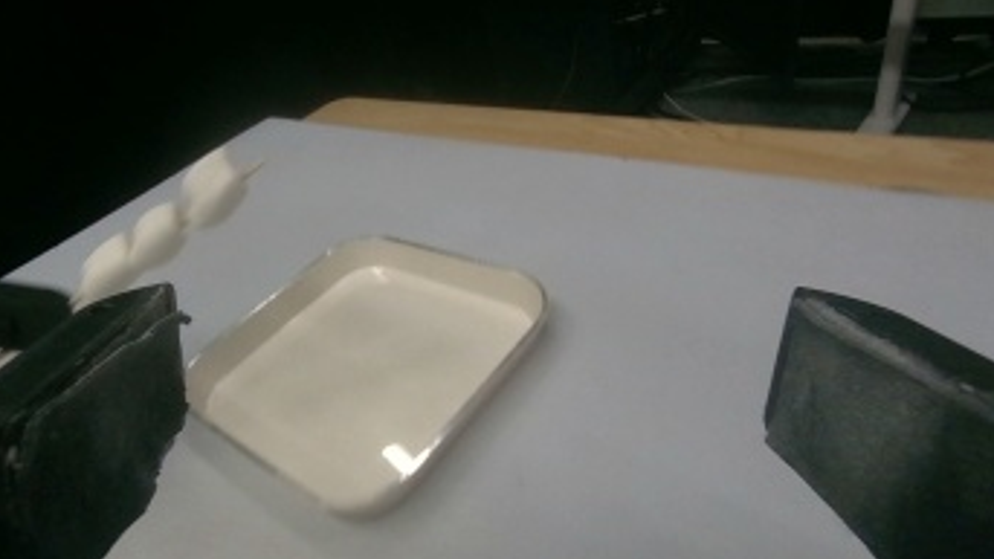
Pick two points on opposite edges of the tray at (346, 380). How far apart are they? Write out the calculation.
Real size ≈ 14.4 cm
Edge pixels: (267, 463), (448, 253)
Apparent size = √((448 − 267)² + (463 − 253)²) = 277 px
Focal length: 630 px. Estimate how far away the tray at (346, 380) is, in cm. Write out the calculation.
Depth = focal length × real size / apparent size = 630 × 14.4 / 277 = 32.8 cm
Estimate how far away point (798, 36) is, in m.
1.602
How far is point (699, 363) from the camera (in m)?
0.267
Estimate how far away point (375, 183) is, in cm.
48.3
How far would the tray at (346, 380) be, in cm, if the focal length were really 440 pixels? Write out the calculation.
Depth = focal length × real size / apparent size = 440 × 14.4 / 277 = 22.9 cm
